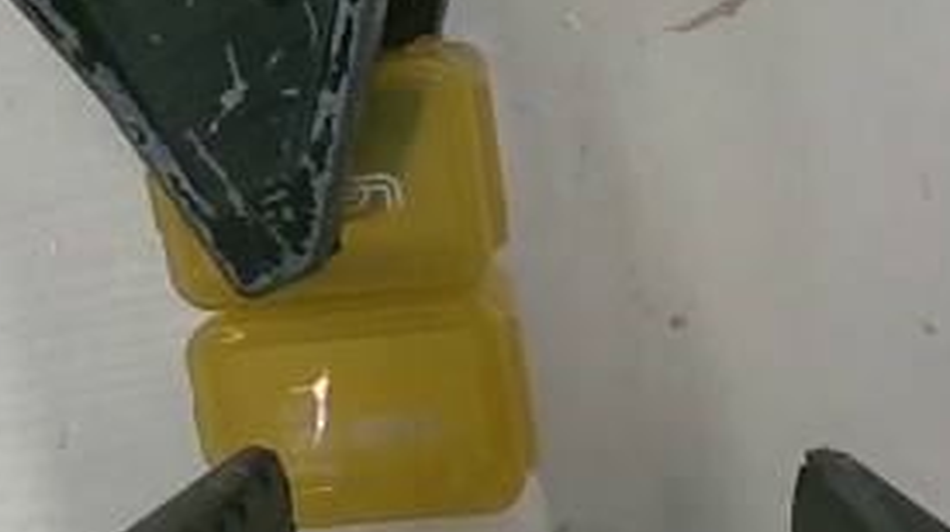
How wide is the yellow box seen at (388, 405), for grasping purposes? 0.026 m
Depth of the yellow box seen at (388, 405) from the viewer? 0.161 m
